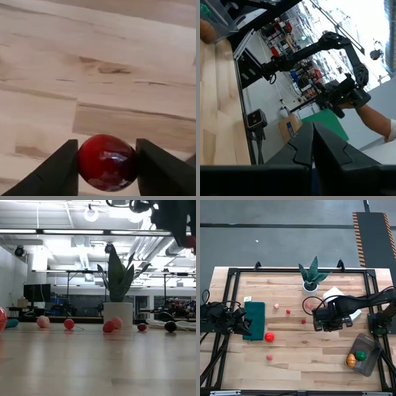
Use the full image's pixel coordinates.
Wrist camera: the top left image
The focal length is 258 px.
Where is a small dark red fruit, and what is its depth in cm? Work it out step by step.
Pixel: (106, 162)
Edges: (107, 135), (107, 191)
Size in pixels = 191 - 135 = 56 px
Real size ≈ 2.1 cm
Depth = focal length · real size / size in pixels = 258 · 2.1 / 56 = 9.7 cm
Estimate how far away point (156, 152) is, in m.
0.090
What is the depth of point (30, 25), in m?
0.236
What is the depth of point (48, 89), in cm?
26.5
